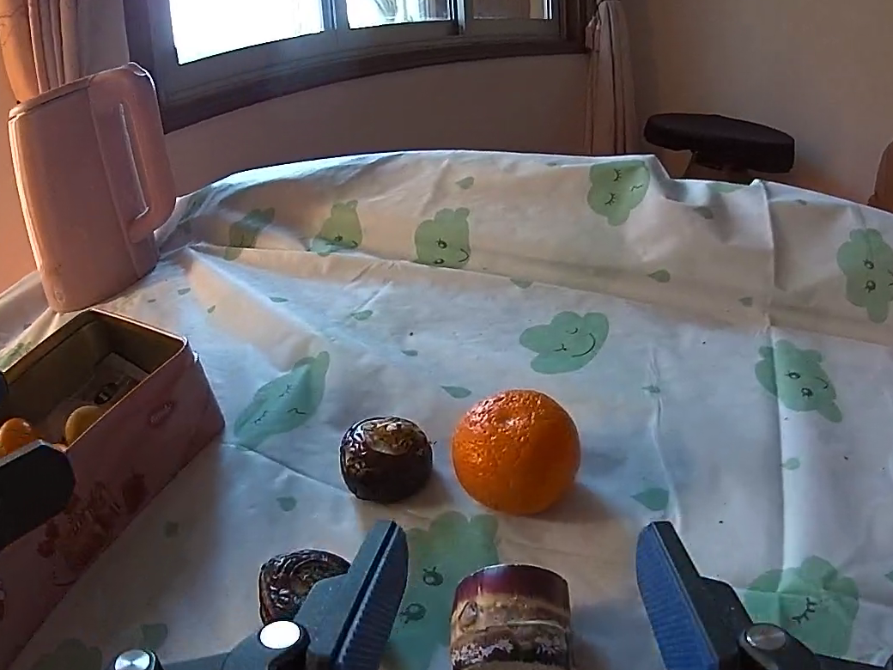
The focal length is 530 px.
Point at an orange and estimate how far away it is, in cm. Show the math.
Pixel: (514, 448)
Opposite edges: (471, 496), (562, 406)
Apparent size = √((562 − 471)² + (496 − 406)²) = 128 px
Real size ≈ 4.5 cm
Depth = focal length × real size ÷ apparent size = 530 × 4.5 ÷ 128 = 18.6 cm
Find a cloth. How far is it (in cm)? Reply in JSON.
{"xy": [772, 371], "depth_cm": 24.8}
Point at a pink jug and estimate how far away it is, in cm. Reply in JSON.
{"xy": [94, 181], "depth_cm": 32.7}
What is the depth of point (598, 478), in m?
0.20
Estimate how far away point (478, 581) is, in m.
0.14
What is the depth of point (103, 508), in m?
0.17
